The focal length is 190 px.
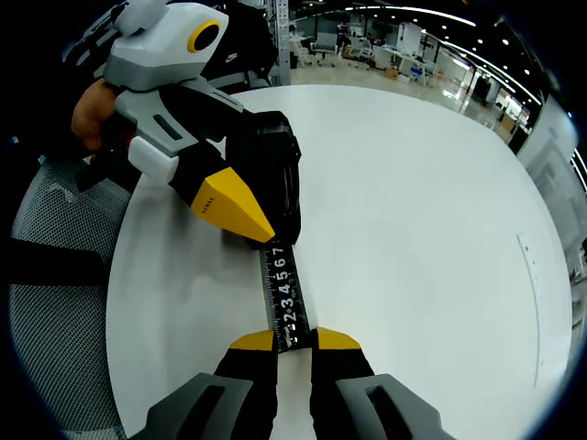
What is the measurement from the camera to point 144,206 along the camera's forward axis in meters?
0.185

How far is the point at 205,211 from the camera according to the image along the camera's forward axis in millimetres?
98

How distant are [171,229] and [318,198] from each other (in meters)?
0.152

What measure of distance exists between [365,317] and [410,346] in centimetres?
4.9

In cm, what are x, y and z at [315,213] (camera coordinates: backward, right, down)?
(-17.3, 1.8, -1.9)

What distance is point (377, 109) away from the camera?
0.285m

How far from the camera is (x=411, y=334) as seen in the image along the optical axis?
0.397 feet

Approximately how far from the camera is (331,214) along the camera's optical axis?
17.3 cm

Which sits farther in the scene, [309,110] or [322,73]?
[322,73]

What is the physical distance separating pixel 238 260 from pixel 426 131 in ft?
1.229

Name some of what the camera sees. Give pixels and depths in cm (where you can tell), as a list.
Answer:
- black tape measure case (273, 175): 10.5 cm
- mesh chair (55, 274)

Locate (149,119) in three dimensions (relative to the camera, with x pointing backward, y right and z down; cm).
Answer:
(-6.9, -8.1, -6.3)

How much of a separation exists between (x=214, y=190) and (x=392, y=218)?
0.156m

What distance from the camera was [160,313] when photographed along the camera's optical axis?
128 millimetres

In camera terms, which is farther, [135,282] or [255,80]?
[255,80]

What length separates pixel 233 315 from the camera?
0.132 meters

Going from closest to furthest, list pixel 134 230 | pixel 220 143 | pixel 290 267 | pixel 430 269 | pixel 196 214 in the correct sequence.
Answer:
pixel 196 214 < pixel 290 267 < pixel 430 269 < pixel 134 230 < pixel 220 143

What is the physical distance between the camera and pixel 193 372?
10.7cm
